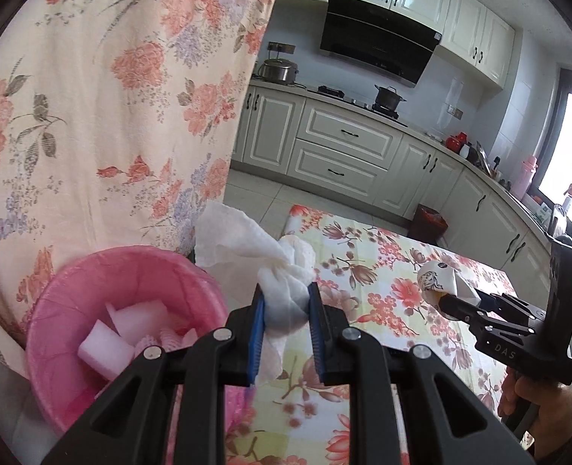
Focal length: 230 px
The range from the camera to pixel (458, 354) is 11.3 inches.
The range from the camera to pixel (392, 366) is 2.4 inches.
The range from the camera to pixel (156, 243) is 15.4 inches.
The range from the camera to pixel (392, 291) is 15.1 inches.
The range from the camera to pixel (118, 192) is 10.6 inches.
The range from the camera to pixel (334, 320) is 3.4 inches.
